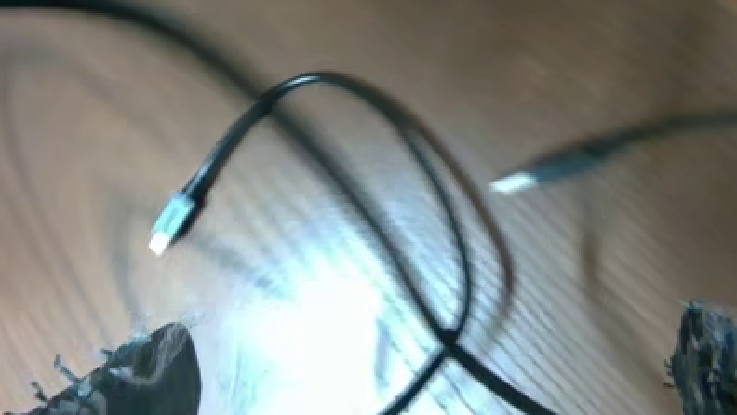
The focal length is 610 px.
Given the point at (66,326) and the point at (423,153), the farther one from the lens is the point at (66,326).
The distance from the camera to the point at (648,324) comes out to 7.5 in.
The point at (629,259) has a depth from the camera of 7.6 in.
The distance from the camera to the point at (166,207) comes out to 10.7 in.
